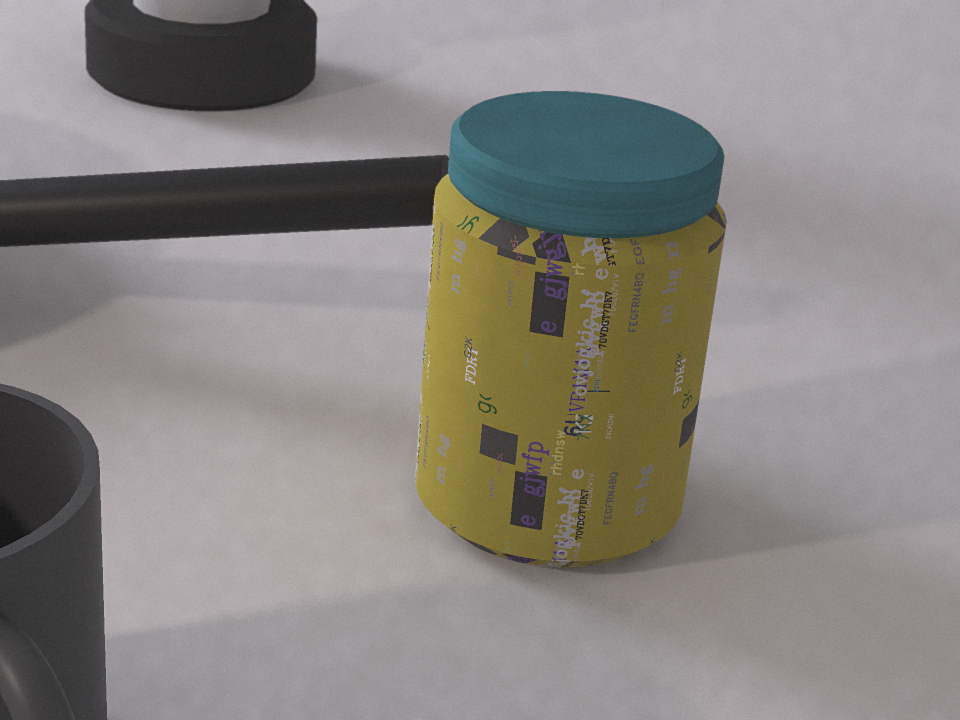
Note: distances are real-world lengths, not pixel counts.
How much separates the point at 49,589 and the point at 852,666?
21.3 centimetres

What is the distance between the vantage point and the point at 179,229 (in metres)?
0.55

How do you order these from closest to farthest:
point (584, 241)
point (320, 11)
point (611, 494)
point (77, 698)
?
point (77, 698) < point (584, 241) < point (611, 494) < point (320, 11)

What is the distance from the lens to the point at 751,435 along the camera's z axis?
54.5 centimetres

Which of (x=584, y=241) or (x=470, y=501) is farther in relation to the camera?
(x=470, y=501)

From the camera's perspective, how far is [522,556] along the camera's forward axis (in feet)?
1.52

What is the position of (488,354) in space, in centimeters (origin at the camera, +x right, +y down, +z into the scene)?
(0.2, -0.1, 44.2)

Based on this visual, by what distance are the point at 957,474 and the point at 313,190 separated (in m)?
0.22

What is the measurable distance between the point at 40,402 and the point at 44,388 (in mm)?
172

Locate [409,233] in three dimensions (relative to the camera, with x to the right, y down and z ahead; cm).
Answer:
(-2.7, -4.9, 66.8)

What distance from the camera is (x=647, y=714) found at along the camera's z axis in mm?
417

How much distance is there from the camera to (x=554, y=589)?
46.1cm

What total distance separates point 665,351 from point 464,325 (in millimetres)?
52

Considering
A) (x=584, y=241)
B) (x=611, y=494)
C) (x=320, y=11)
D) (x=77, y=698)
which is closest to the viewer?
(x=77, y=698)

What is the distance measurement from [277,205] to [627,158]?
14.3cm

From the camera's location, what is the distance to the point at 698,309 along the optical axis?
0.45 metres

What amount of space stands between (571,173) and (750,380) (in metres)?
0.18

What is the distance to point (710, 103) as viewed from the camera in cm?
83.7

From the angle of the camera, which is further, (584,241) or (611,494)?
(611,494)

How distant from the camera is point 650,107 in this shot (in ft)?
1.54

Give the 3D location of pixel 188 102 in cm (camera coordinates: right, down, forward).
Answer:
(-13.0, -11.5, 76.6)

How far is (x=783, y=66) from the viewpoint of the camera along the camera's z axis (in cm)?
90.1

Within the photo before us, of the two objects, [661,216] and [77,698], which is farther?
[661,216]
